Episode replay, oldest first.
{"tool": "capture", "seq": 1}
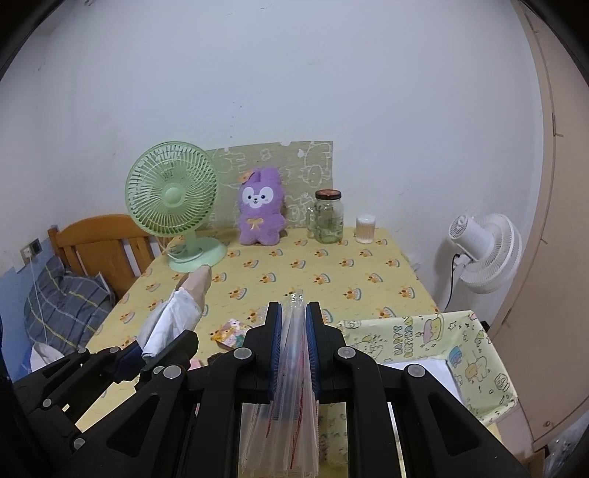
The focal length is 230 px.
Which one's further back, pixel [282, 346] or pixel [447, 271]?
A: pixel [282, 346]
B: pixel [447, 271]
B: pixel [447, 271]

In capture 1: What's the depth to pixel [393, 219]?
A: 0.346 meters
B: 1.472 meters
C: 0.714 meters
C: 0.714 meters

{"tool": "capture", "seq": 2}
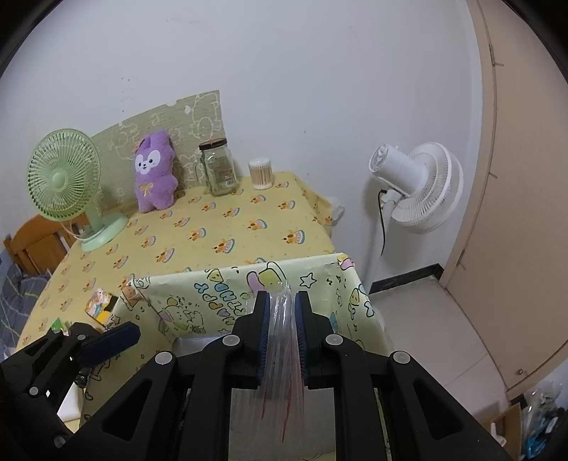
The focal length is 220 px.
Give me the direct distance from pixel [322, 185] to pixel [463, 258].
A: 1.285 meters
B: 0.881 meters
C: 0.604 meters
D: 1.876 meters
B: 0.881 meters

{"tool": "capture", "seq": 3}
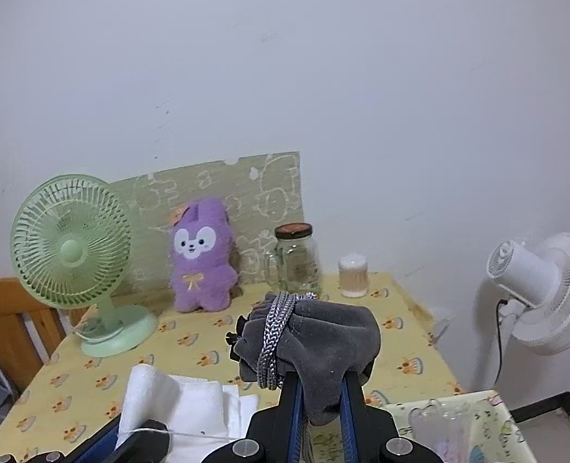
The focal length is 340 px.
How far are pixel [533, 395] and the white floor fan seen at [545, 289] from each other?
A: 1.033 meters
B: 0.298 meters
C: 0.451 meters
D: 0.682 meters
D: 0.682 meters

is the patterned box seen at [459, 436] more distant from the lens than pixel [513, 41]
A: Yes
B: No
B: No

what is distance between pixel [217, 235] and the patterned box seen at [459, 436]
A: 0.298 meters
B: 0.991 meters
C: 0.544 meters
C: 0.544 meters

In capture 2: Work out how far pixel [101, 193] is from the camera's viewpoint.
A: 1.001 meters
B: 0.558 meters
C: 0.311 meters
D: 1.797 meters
B: 0.558 meters

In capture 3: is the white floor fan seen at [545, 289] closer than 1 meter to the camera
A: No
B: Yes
B: Yes

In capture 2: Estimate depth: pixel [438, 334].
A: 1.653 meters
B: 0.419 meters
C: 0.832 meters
C: 0.832 meters

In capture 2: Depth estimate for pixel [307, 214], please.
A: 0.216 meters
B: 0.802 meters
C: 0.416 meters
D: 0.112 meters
C: 0.416 meters

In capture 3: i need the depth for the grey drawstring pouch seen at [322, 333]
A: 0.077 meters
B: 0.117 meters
B: 0.117 meters

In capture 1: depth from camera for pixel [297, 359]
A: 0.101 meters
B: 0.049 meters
A: 0.101 meters

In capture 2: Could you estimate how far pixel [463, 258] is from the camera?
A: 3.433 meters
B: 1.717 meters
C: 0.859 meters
C: 0.859 meters

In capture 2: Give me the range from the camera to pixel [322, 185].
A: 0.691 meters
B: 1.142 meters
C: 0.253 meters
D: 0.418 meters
A: 0.691 meters

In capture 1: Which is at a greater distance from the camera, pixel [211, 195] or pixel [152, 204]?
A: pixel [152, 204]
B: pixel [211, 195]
B: pixel [211, 195]

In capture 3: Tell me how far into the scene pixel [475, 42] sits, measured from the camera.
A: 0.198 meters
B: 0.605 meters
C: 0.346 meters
B: 0.605 meters

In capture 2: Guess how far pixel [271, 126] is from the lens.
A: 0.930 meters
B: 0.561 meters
B: 0.561 meters

